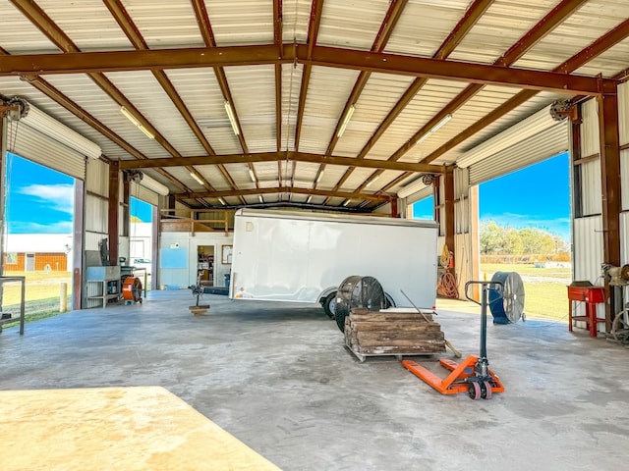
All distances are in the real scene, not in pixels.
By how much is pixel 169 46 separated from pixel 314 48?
2643 mm

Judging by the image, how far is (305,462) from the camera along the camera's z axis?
2.93 metres

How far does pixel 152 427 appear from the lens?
3477mm

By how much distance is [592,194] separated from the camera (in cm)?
877

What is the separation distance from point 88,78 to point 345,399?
8.11 m

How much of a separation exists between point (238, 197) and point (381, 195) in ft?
29.6

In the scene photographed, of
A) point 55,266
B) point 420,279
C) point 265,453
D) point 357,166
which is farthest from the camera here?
point 55,266

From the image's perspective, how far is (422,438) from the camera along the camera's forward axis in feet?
11.0

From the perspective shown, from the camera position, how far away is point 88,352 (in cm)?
633

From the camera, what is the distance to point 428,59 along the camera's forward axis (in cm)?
767

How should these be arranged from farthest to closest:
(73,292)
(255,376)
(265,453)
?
(73,292), (255,376), (265,453)

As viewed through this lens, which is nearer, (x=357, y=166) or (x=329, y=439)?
(x=329, y=439)

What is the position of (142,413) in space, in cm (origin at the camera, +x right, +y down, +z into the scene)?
(-160, 167, 379)

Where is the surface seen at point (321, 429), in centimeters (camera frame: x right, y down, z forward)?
(6, 168, 351)

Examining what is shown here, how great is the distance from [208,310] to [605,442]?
32.7 feet

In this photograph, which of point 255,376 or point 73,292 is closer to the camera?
point 255,376

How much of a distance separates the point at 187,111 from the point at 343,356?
7577 millimetres

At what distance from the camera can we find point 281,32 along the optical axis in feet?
23.4

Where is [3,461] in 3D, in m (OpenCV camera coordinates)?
(-2.22, 1.62, 2.89)

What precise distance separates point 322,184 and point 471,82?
13311mm

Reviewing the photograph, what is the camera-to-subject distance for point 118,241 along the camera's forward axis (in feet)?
46.3

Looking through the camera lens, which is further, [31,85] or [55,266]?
[55,266]

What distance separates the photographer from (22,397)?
424 centimetres
